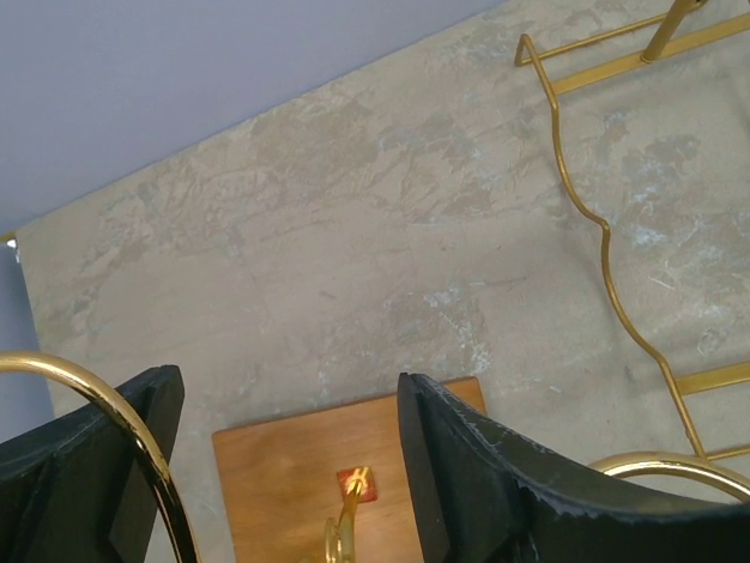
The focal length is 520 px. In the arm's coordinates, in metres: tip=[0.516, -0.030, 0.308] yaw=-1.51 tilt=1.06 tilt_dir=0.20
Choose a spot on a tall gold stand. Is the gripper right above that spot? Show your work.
Tall gold stand: pixel (664, 47)
Where the gripper would land: (383, 378)
Offset right in the picture ≈ 0.215 m
Offset up in the picture ≈ 0.235 m
Picture right, in the arm's axes = (cos(yaw), sin(yaw)) = (cos(-1.51), sin(-1.51)) = (0.061, -0.998)
Picture up, in the arm's axes = (-sin(yaw), cos(yaw)) = (0.998, 0.061)
Move = offset right × picture right + offset up × picture up = 0.215 × (0.061, -0.998) + 0.235 × (0.998, 0.061) = (0.248, -0.200) m
Goal = tip + move = (0.516, -0.030) + (0.248, -0.200) = (0.764, -0.230) m
Distance to move = √(0.248² + (-0.200)²) = 0.319 m
Lined up (within 0.02 m)? 0.319 ≥ 0.02, so no
